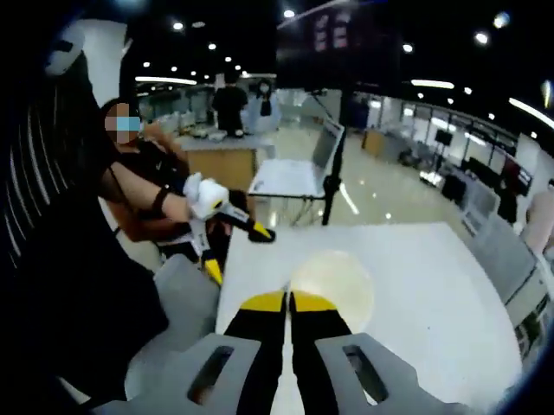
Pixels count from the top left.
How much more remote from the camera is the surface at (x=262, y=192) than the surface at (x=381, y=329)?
0.266 m
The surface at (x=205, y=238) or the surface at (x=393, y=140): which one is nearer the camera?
The surface at (x=205, y=238)
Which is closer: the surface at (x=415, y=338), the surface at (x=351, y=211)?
The surface at (x=415, y=338)
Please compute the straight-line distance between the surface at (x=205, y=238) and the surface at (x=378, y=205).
2.846 m
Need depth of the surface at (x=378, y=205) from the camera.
2.660 m
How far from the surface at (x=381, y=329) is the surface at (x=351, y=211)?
2.223 m
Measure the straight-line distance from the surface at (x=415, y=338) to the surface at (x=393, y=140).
5.160 m
